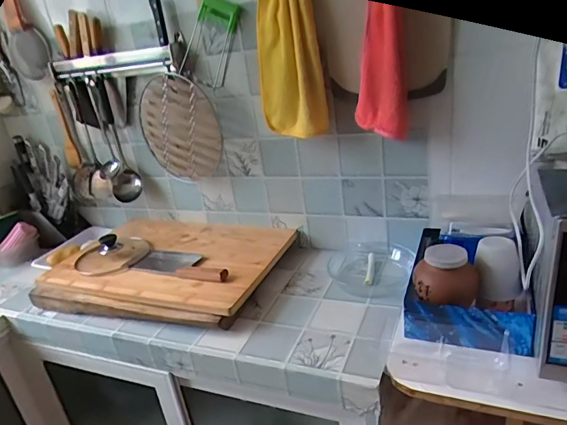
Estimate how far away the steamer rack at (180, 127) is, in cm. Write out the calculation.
Edge pixels: (160, 73), (199, 179)
Real span ≈ 28.2 cm
Apparent span = √((199 - 160)² + (179 - 73)²) = 113 px
Focal length ≈ 440 px
Depth = focal length · real span / apparent span = 440 · 28.2 / 113 = 109.8 cm
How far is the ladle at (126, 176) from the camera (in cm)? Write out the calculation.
Edge pixels: (101, 76), (129, 202)
Real span ≈ 34.7 cm
Apparent span = √((129 - 101)² + (202 - 76)²) = 129 px
Depth = focal length · real span / apparent span = 440 · 34.7 / 129 = 118.4 cm
